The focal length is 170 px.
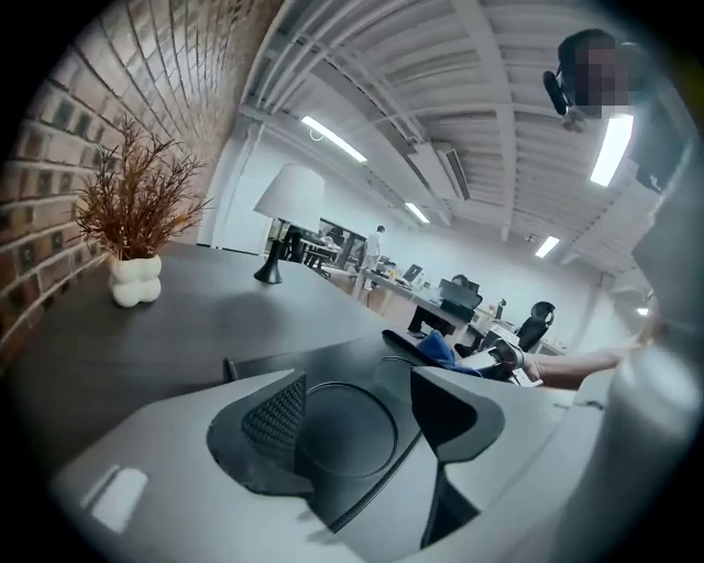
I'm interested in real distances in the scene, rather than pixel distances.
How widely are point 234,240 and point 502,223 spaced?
5847 mm

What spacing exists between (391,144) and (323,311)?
2744mm

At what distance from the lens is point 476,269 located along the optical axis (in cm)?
361.2

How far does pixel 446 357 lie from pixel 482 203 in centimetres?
402.9

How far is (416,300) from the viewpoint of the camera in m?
1.366

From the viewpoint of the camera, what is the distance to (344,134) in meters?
2.190

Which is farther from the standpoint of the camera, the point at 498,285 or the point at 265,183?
the point at 498,285

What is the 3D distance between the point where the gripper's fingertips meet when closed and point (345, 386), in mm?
58

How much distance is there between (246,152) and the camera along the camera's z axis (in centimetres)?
217.2

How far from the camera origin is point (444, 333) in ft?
5.733

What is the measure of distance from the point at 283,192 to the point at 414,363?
0.490 m

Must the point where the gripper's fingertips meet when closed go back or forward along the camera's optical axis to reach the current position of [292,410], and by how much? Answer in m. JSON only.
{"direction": "back", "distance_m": 0.043}

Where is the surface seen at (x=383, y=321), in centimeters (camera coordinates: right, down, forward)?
(9.2, 13.1, 54.5)

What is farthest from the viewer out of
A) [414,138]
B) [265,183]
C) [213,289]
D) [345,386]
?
[265,183]

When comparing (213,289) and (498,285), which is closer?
(213,289)

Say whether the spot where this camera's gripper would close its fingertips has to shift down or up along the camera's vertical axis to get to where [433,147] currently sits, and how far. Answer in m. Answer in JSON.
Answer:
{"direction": "up", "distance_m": 1.940}

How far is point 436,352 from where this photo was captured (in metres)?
0.241

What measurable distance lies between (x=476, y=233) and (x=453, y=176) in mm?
2157

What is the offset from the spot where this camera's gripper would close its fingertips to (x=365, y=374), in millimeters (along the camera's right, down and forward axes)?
(3, 47, 58)

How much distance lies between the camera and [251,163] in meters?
2.344

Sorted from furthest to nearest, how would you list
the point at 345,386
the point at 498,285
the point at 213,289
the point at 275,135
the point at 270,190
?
the point at 498,285
the point at 275,135
the point at 270,190
the point at 213,289
the point at 345,386

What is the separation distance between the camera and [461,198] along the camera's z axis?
8.802 ft

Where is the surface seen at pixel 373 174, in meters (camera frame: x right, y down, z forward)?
(0.399, -2.475, 3.376)

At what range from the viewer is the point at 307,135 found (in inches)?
90.77

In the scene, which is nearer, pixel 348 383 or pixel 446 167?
pixel 348 383

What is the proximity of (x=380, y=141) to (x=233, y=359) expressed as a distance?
3.043 m

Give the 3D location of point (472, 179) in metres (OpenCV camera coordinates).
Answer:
(2.066, -1.833, 2.308)
